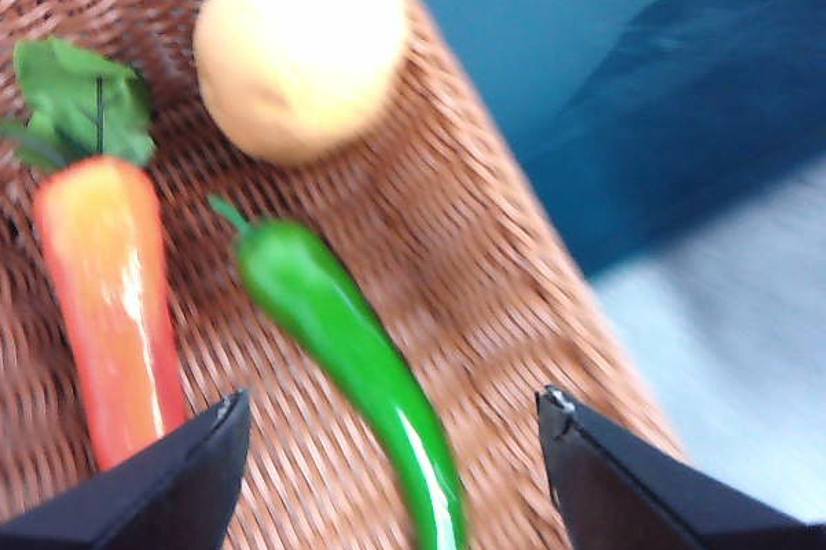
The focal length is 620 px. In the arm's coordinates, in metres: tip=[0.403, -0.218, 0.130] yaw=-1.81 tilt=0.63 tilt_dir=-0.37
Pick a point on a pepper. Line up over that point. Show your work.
Pepper: pixel (360, 352)
Going straight down, the gripper lands at: (374, 425)
Error right in the picture ≈ -0.005 m
Error up in the picture ≈ 0.024 m
Picture right, in the arm's axes = (cos(yaw), sin(yaw)) = (cos(-1.81), sin(-1.81)) = (-0.237, -0.972)
Picture up, in the arm's axes = (-sin(yaw), cos(yaw)) = (0.972, -0.237)
Move = error right × picture right + error up × picture up = -0.005 × (-0.237, -0.972) + 0.024 × (0.972, -0.237) = (0.025, -0.001) m
Target = tip + move = (0.403, -0.218) + (0.025, -0.001) = (0.428, -0.219) m
Length of the move = √(0.025² + (-0.001)²) = 0.025 m
Lined up before moving (within 0.02 m)? 0.025 ≥ 0.02, so no
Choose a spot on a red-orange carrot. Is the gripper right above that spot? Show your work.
Red-orange carrot: pixel (106, 304)
Going straight down, the gripper lands at: (374, 425)
Error right in the picture ≈ -0.087 m
Error up in the picture ≈ 0.037 m
Picture right, in the arm's axes = (cos(yaw), sin(yaw)) = (cos(-1.81), sin(-1.81)) = (-0.237, -0.972)
Picture up, in the arm's axes = (-sin(yaw), cos(yaw)) = (0.972, -0.237)
Move = error right × picture right + error up × picture up = -0.087 × (-0.237, -0.972) + 0.037 × (0.972, -0.237) = (0.057, 0.076) m
Target = tip + move = (0.403, -0.218) + (0.057, 0.076) = (0.460, -0.142) m
Length of the move = √(0.057² + 0.076²) = 0.095 m
Lined up (within 0.02 m)? 0.095 ≥ 0.02, so no
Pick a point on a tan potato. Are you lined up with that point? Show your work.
Tan potato: pixel (301, 50)
Going straight down, the gripper lands at: (374, 425)
Error right in the picture ≈ -0.025 m
Error up in the picture ≈ 0.108 m
Picture right, in the arm's axes = (cos(yaw), sin(yaw)) = (cos(-1.81), sin(-1.81)) = (-0.237, -0.972)
Picture up, in the arm's axes = (-sin(yaw), cos(yaw)) = (0.972, -0.237)
Move = error right × picture right + error up × picture up = -0.025 × (-0.237, -0.972) + 0.108 × (0.972, -0.237) = (0.111, -0.001) m
Target = tip + move = (0.403, -0.218) + (0.111, -0.001) = (0.514, -0.219) m
Length of the move = √(0.111² + (-0.001)²) = 0.111 m
Lined up (within 0.02 m)? 0.111 ≥ 0.02, so no
